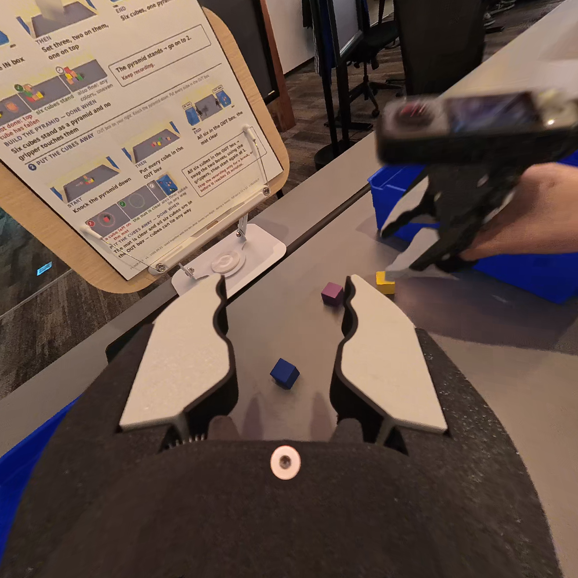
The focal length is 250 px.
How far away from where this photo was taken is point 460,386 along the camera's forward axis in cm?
7.0

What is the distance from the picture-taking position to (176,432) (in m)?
0.061

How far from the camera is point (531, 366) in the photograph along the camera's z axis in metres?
0.268

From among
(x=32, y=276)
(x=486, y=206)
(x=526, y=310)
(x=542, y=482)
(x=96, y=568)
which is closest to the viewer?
(x=96, y=568)

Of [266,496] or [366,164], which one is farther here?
[366,164]

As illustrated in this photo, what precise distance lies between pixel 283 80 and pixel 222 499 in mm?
3289

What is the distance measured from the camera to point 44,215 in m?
0.276

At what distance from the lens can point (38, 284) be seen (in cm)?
231.3

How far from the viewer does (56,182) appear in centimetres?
27.2

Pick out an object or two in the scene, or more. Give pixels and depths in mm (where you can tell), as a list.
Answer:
- grey mat [280, 330]: 384 mm
- blue cube [284, 373]: 313 mm
- yellow cube [384, 281]
- blue bin [534, 276]: 294 mm
- instruction board [122, 124]: 289 mm
- purple cube [332, 293]: 371 mm

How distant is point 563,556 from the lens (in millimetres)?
189

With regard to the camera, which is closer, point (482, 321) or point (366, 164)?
point (482, 321)

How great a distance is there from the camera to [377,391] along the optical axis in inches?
2.67

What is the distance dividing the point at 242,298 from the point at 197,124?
0.267 meters

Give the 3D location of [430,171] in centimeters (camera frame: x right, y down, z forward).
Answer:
(13.8, -11.5, 24.2)

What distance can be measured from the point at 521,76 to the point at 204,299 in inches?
44.29

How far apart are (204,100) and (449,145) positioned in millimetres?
313

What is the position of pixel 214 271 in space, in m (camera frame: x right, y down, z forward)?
(-0.150, -0.035, 0.498)
